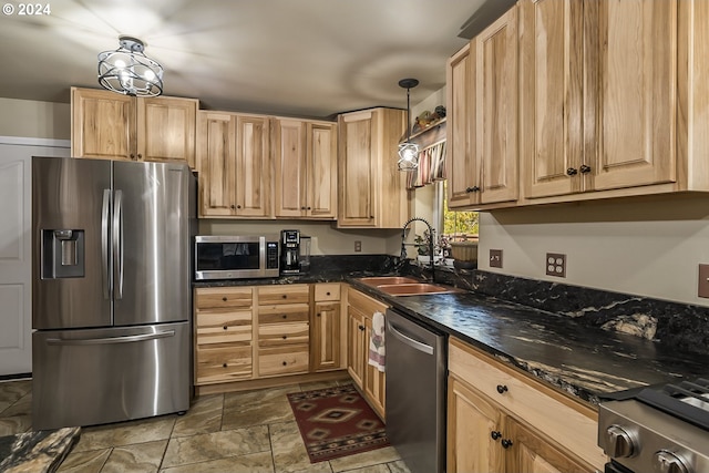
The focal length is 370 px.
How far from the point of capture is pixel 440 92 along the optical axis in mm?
2920

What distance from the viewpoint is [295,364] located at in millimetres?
3053

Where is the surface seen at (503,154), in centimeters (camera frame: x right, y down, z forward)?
(68, -37, 168)

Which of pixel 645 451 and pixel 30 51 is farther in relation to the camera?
pixel 30 51

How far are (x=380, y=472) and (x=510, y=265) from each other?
4.36 ft

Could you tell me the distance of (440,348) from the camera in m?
1.56

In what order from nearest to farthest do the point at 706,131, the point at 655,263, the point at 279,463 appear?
the point at 706,131 → the point at 655,263 → the point at 279,463

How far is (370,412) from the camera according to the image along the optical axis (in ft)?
8.50

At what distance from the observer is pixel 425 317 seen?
166 cm

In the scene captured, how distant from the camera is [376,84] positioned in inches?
111

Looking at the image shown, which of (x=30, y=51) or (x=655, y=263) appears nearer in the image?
(x=655, y=263)

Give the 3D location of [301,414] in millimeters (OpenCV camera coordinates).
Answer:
(-369, 1252, 2576)

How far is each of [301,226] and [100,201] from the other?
5.71 ft

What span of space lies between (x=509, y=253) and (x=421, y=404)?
37.9 inches

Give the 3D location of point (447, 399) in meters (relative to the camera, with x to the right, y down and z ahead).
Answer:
(0.39, 0.69, 1.56)

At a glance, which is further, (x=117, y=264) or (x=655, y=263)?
(x=117, y=264)

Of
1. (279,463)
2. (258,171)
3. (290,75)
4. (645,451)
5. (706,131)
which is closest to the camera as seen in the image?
(645,451)

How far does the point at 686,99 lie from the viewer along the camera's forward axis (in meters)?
0.99

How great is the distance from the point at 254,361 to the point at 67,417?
1.21 metres

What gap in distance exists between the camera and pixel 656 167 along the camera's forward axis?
41.4 inches

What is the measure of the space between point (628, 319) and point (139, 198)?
2760 millimetres

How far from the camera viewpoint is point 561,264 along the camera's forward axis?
5.66 feet

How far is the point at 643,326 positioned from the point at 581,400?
0.64 metres
